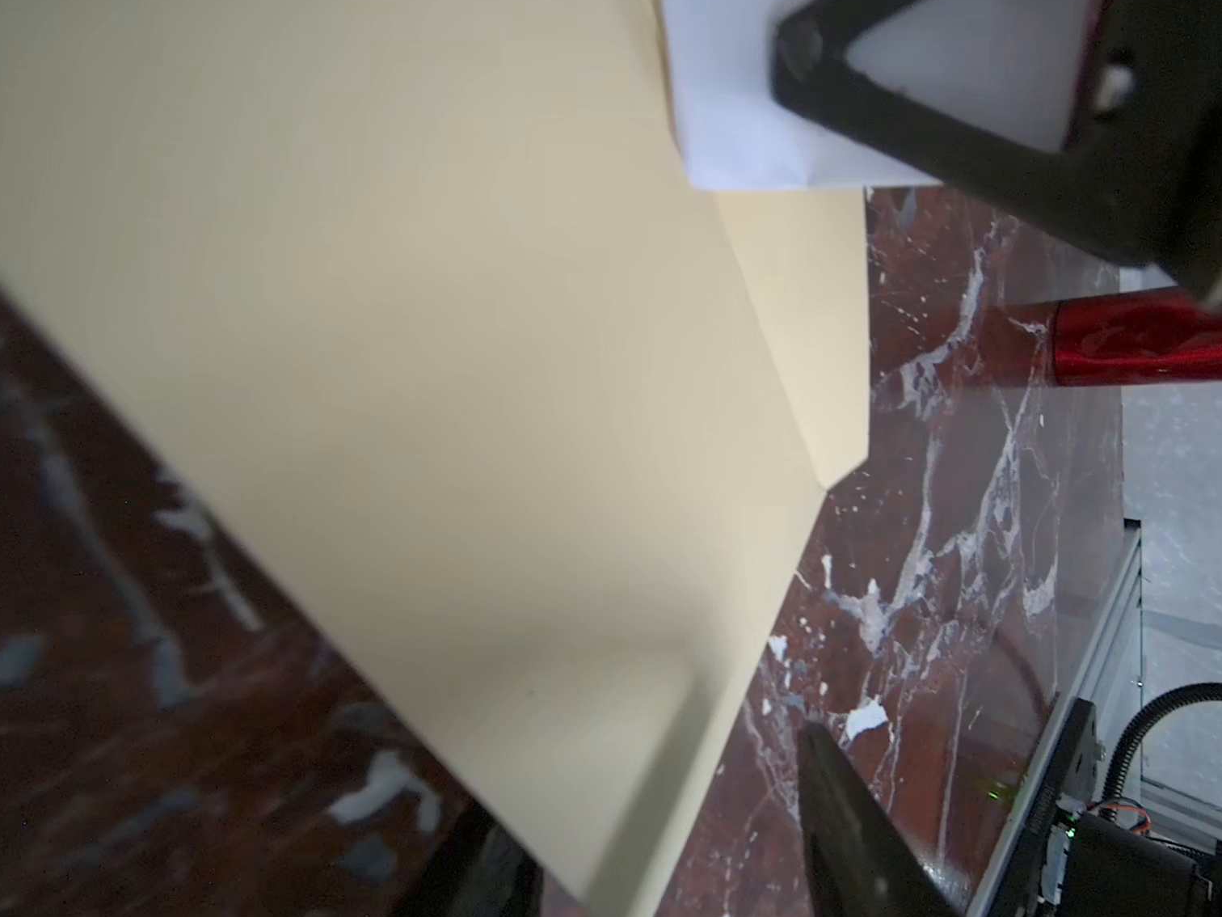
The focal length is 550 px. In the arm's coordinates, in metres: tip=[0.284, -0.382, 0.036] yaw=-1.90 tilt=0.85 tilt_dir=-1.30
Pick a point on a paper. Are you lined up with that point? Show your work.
Paper: pixel (979, 52)
Where the gripper would land if it went straight down: (604, 706)
Offset right in the picture ≈ 0.046 m
Offset up in the picture ≈ 0.117 m
Picture right, in the arm's axes = (cos(yaw), sin(yaw)) = (cos(-1.90), sin(-1.90)) = (-0.323, -0.946)
Picture up, in the arm's axes = (-sin(yaw), cos(yaw)) = (0.946, -0.323)
Move = offset right × picture right + offset up × picture up = 0.046 × (-0.323, -0.946) + 0.117 × (0.946, -0.323) = (0.096, -0.081) m
New position = tip + move = (0.284, -0.382) + (0.096, -0.081) = (0.380, -0.463) m
Distance to move = √(0.096² + (-0.081)²) = 0.126 m
Lined up (within 0.02 m)? 0.126 ≥ 0.02, so no
